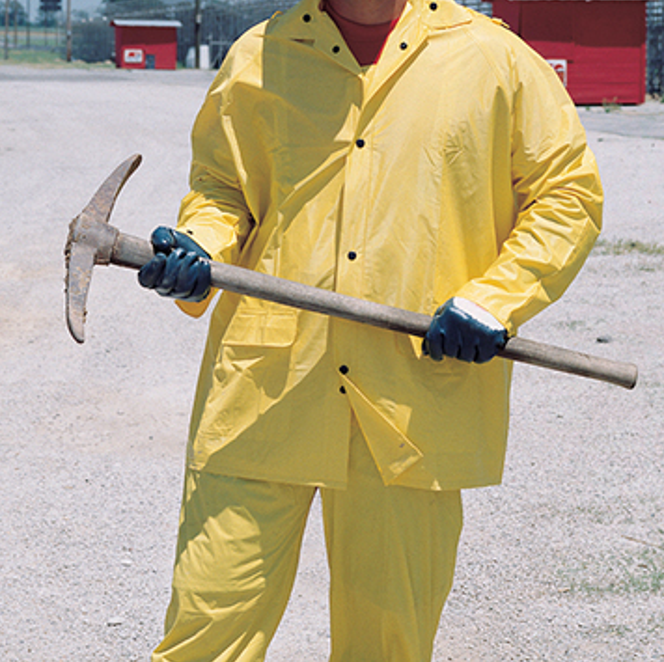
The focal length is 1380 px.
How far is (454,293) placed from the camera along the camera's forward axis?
272cm

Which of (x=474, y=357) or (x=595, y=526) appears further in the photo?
(x=595, y=526)

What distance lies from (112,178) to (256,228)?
313mm

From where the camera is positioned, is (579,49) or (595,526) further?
(579,49)

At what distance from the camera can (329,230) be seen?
2.71 m

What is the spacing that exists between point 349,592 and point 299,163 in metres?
0.86

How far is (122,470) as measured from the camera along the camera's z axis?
555 centimetres

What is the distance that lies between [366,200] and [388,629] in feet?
2.79

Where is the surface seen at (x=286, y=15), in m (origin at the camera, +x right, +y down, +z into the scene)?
(-0.09, -0.64, 2.81)

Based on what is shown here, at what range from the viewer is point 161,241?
101 inches

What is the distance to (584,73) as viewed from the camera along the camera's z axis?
86.5ft

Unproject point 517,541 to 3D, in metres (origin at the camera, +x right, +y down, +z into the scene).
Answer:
(0.65, 0.74, 4.82)

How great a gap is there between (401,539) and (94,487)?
2846 millimetres

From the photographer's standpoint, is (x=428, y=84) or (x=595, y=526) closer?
(x=428, y=84)

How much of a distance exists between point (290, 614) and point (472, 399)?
66.5 inches

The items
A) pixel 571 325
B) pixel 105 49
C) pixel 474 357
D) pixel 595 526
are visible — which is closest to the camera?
pixel 474 357

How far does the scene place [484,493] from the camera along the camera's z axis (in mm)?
5429

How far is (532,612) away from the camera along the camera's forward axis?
4.21 metres

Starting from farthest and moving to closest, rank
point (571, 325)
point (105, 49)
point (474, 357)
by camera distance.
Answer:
point (105, 49) → point (571, 325) → point (474, 357)

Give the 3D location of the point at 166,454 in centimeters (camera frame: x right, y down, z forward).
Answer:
(-70, 52, 580)

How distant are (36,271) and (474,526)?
5754 millimetres

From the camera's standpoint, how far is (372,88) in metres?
2.68

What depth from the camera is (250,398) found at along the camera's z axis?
2691 mm
